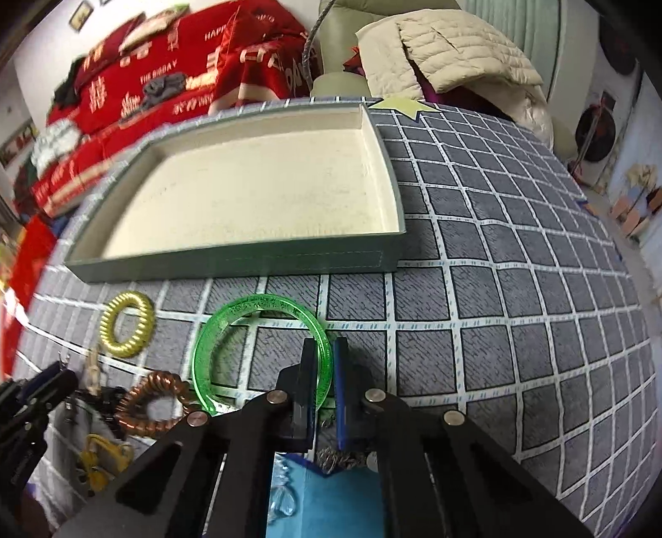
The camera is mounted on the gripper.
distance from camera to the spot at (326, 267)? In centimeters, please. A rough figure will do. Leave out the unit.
15
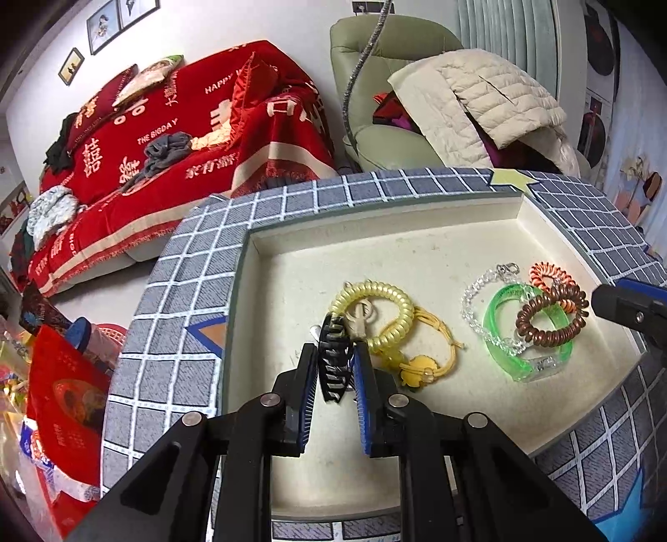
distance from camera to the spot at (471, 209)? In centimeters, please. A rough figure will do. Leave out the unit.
22
